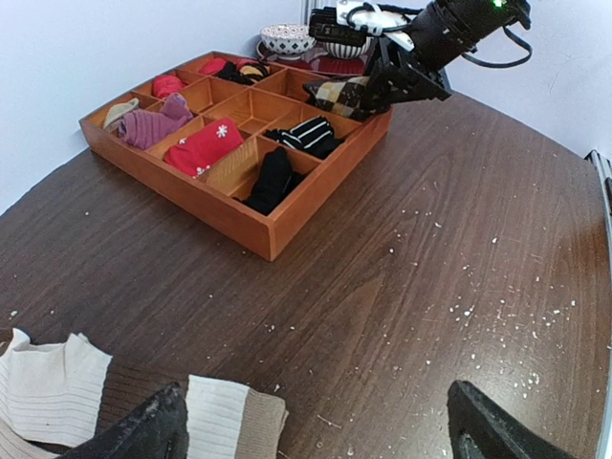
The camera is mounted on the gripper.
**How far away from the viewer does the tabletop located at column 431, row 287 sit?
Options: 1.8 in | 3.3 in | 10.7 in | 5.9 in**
10.7 in

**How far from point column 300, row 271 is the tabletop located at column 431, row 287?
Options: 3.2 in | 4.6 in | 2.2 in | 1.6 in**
4.6 in

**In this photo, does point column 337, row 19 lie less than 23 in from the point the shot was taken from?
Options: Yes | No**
Yes

